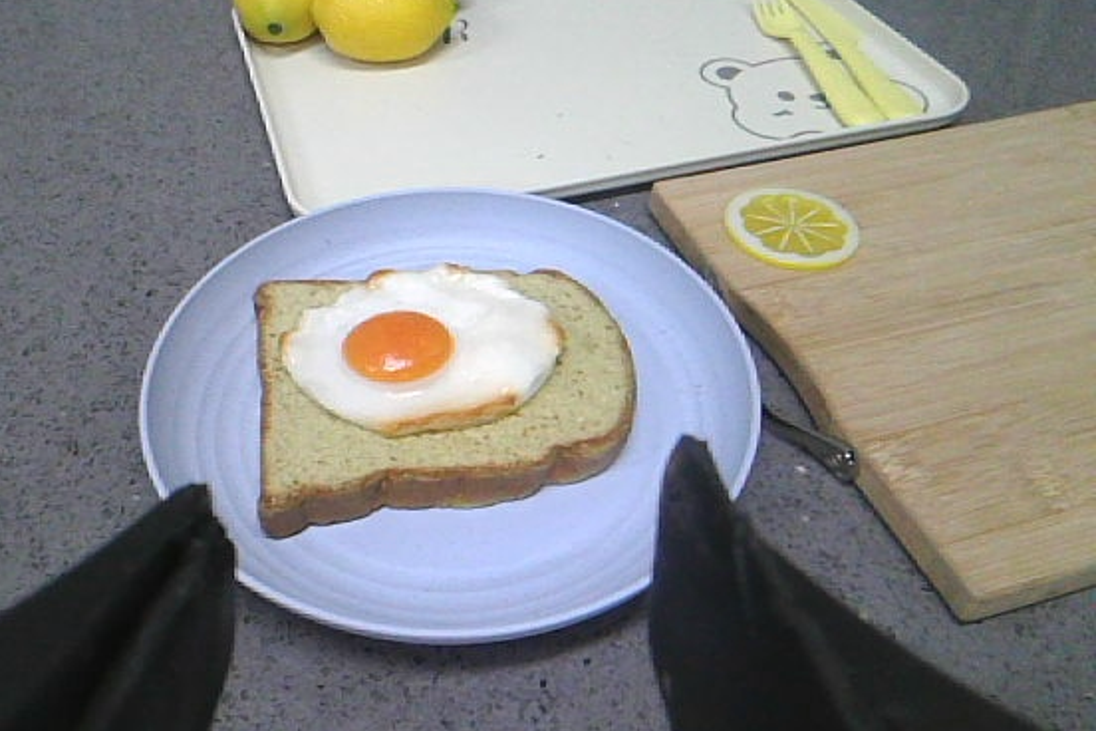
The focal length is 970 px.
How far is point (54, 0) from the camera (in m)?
0.663
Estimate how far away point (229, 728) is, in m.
0.294
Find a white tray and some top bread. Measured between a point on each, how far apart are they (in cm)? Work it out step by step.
White tray: pixel (600, 66), depth ≈ 58.5 cm
Top bread: pixel (330, 469), depth ≈ 33.6 cm
Difference in the image plane ≈ 24.5 cm
Depth difference = 58.5 − 33.6 = 24.9 cm
Total distance = √(difference in the image plane² + depth difference²) = √(24.5² + 24.9²) = 34.9 cm
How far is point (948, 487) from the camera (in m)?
0.335
